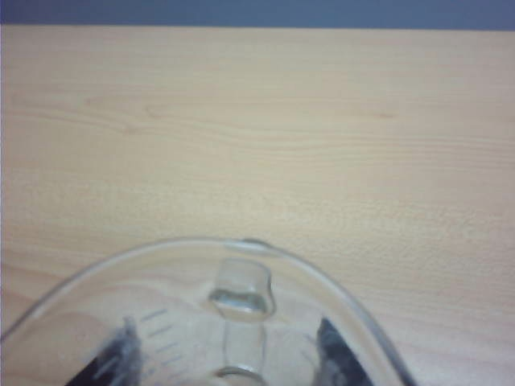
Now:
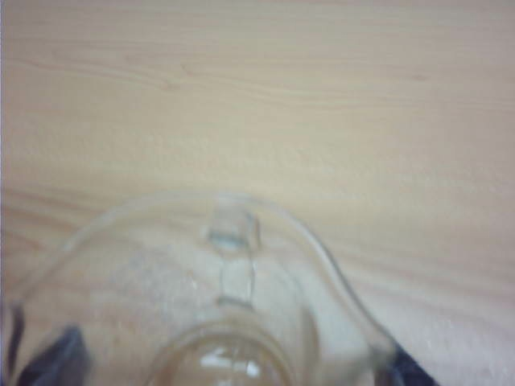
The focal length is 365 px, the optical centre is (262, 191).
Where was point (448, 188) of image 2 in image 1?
[419, 234]
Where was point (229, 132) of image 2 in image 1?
[190, 178]
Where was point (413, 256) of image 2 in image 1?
[384, 315]
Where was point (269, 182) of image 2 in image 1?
[230, 233]
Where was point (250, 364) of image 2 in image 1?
out of view
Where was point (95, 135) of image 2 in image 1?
[45, 186]
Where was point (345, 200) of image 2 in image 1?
[311, 251]
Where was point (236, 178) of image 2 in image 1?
[195, 229]
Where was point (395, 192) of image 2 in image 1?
[364, 240]
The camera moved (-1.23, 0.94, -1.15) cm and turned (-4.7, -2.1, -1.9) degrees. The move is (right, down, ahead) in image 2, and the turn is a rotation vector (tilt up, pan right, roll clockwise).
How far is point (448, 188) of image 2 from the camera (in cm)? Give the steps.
Match in image 1: (419, 234)
Lens distortion: small
Without the rotation = (419, 234) rotated by (4.7, 2.1, 1.9) degrees = (433, 210)
Parallax in y = 210 - 188 = 22 px
Pixels from centre = 210 - 191 = 19 px
Depth = (focal length * move down - pixels from centre * move ahead) / parallax = (365 * 0.94 - 19 * (-1.15)) / 22 = (343.1 - (-21.85)) / 22 = 364.95 / 22 = 16.6 cm
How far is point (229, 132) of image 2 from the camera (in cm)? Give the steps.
Match in image 1: (190, 178)
Lens distortion: small
Without the rotation = (190, 178) rotated by (4.7, 2.1, 1.9) degrees = (204, 146)
Parallax in x = 204 - 229 = -25 px
Pixels from centre = 204 - 262 = -58 px
Depth = (focal length * move right - pixels from centre * move ahead) / parallax = (365 * (-1.23) - (-58) * (-1.15)) / (-25) = (-448.95 - 66.7) / (-25) = -515.65 / (-25) = 20.6 cm
